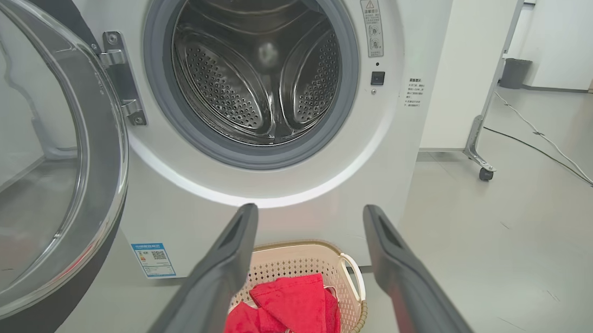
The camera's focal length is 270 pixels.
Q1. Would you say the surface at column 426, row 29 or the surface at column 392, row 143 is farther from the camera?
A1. surface at column 392, row 143

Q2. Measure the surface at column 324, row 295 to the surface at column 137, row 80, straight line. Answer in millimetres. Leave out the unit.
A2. 460

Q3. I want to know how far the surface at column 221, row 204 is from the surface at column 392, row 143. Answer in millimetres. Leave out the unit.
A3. 338

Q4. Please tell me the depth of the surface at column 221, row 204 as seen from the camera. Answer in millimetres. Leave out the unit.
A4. 515

